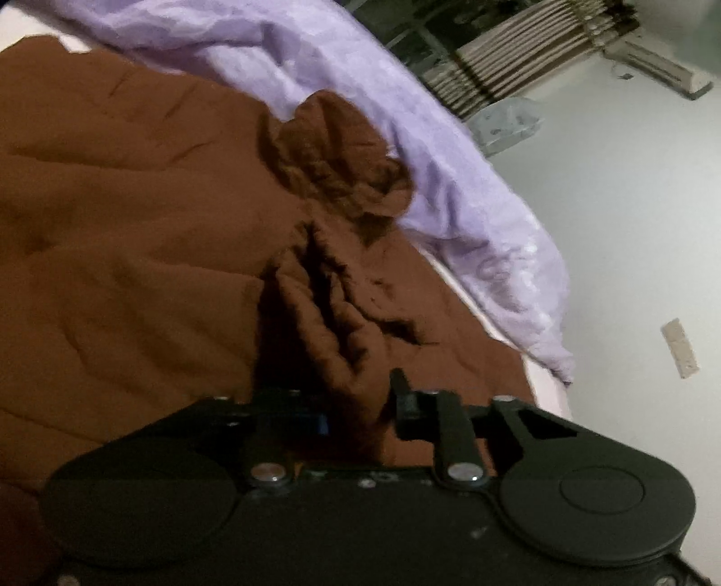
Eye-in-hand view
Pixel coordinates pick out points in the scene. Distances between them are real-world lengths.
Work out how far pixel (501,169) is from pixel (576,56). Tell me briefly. Best guess: 1.22 meters.
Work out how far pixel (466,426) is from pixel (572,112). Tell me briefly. Best guess: 2.58 meters.
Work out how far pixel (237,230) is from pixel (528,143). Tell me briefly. Best guess: 2.41 meters.
